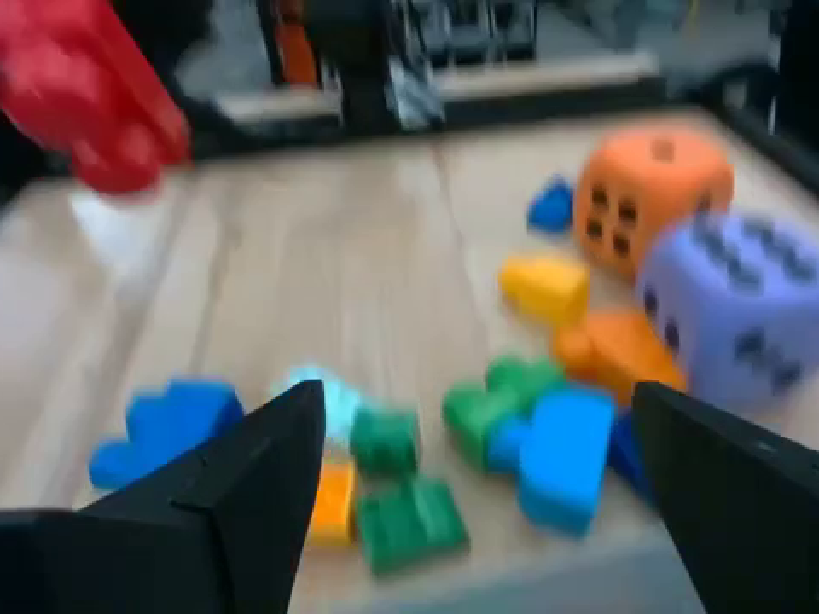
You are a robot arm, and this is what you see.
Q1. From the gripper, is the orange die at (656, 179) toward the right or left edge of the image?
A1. right

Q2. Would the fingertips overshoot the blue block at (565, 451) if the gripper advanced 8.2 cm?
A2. no

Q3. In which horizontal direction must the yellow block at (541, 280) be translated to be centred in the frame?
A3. left

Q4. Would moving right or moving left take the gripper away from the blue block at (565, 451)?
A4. left

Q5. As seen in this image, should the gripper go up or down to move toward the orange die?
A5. up

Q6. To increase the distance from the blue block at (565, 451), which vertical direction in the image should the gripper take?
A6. up

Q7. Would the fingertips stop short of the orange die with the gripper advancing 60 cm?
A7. no

